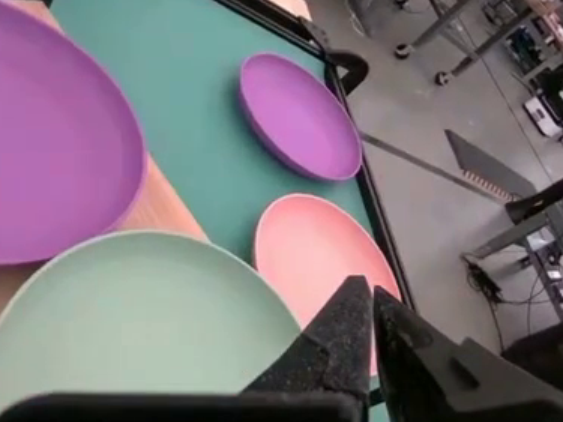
- Now determine: pixel [539, 102] or pixel [224, 368], which is farther from the camera?
- pixel [539, 102]
- How far from the camera would you say pixel [45, 253] is in cm? A rough figure will do.
- 27 centimetres
- Is pixel [430, 32] at a shallower depth than pixel [207, 146]? Answer yes or no.
- no
- Can you measure pixel [430, 32] to pixel [539, 102] in cm? A rough figure will do.
- 228 centimetres
- How far away does pixel [527, 135] sit from the point where this was shot in cm? A rough figure will do.
- 485 centimetres
- Could you estimate how far pixel [144, 156] is from the camera in cm? A rough figure will do.
- 34 centimetres
